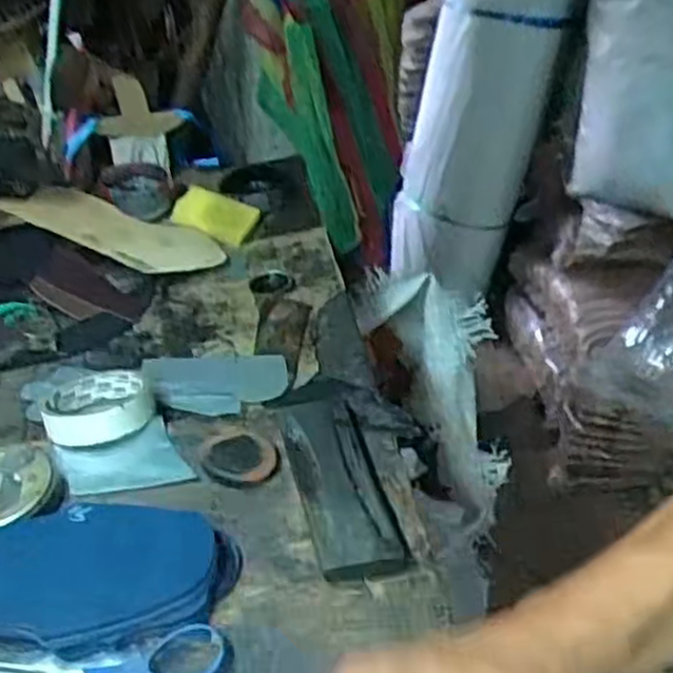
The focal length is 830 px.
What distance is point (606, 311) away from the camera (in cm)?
175.3

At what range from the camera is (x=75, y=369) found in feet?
2.313

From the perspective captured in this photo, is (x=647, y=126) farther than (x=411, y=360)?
Yes

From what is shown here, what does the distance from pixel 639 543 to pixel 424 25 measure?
7.275 feet

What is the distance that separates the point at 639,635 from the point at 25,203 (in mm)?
687

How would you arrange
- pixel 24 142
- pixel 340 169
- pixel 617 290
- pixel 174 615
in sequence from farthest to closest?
1. pixel 617 290
2. pixel 340 169
3. pixel 24 142
4. pixel 174 615

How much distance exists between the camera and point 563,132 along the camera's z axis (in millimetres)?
2020

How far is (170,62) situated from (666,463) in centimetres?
115.4

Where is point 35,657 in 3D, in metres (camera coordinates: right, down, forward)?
(-0.174, 0.186, 0.470)

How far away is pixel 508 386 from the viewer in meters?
1.965

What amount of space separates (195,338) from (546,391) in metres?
1.205

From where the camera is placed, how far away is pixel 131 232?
0.831m

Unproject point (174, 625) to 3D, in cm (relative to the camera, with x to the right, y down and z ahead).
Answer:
(-9.5, 16.9, 48.1)

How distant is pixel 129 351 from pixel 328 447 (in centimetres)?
23.9

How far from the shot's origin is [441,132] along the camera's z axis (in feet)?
6.296

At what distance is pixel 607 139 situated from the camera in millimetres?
1768

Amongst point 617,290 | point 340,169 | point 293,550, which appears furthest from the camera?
point 617,290

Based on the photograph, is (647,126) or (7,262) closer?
(7,262)

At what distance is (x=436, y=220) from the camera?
1.968 metres

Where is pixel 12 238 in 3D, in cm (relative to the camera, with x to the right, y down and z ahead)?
(-31.3, -9.4, 78.6)

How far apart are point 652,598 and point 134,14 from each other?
119.7cm

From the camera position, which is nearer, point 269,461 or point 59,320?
point 269,461

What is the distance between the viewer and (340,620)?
487 mm
